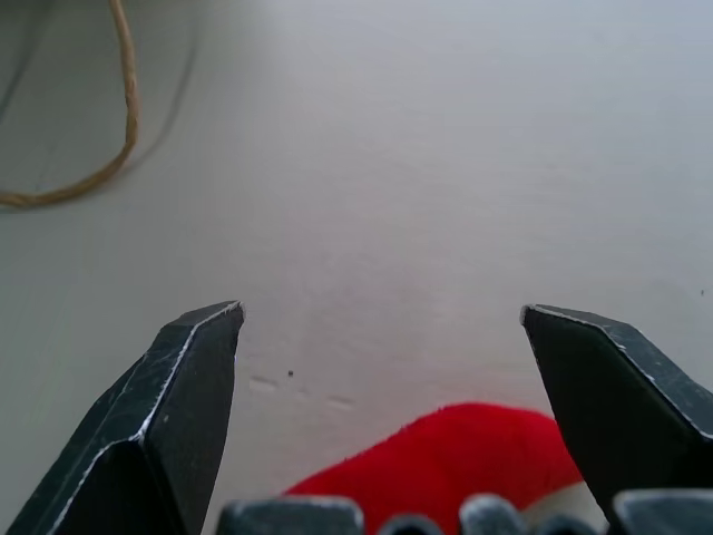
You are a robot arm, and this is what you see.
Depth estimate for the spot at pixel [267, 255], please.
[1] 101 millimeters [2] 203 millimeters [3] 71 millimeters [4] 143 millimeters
4
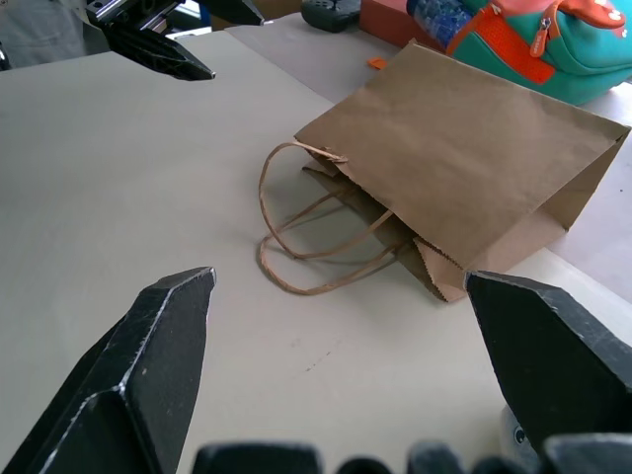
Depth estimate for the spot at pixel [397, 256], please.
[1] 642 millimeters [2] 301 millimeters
2
